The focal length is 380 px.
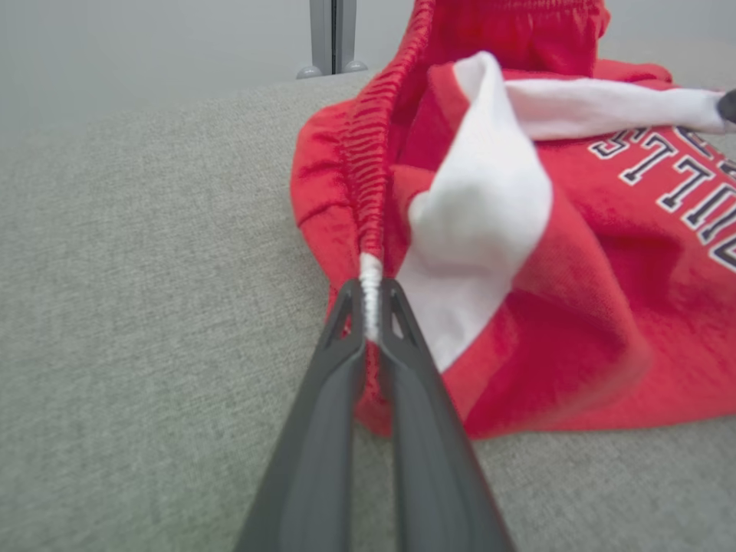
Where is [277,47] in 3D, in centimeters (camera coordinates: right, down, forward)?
(-11.6, -29.6, 47.4)

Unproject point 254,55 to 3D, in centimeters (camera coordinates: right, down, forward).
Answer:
(-14.4, -28.2, 46.9)

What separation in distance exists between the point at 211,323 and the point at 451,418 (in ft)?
0.280

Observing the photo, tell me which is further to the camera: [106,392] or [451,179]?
[106,392]

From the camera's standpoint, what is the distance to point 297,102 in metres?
0.223

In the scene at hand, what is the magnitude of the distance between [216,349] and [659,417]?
0.128 metres

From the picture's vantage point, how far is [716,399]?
3.80 inches

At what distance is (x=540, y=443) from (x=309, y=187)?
0.319 feet

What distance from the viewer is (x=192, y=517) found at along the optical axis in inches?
3.51

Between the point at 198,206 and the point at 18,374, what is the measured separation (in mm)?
80

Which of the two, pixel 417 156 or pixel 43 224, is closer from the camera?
pixel 417 156

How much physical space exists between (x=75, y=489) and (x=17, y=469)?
17mm

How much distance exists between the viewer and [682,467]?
0.100 metres

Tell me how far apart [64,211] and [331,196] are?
0.123 metres

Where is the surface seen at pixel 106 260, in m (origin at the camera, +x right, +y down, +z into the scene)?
(-0.094, -0.006, 0.135)

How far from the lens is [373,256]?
0.097 metres

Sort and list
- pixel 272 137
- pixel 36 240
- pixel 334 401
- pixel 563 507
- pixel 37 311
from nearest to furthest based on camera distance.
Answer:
pixel 334 401
pixel 563 507
pixel 37 311
pixel 36 240
pixel 272 137

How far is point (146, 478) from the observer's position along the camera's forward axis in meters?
0.094

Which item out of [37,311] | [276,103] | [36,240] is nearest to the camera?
[37,311]

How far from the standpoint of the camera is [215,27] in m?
0.431

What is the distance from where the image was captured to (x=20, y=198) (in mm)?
157

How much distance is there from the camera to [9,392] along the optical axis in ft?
0.345
